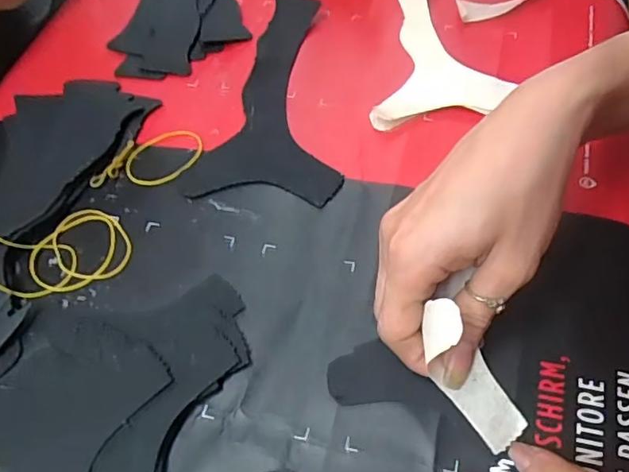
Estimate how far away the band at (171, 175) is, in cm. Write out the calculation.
Opposite edges: (126, 176), (203, 141)
Real span ≈ 5.3 cm
Span in pixels = √((203 - 126)² + (176 - 141)²) = 85 px
Focal length ≈ 540 px
Depth = focal length · real span / span in pixels = 540 · 5.3 / 85 = 33.7 cm
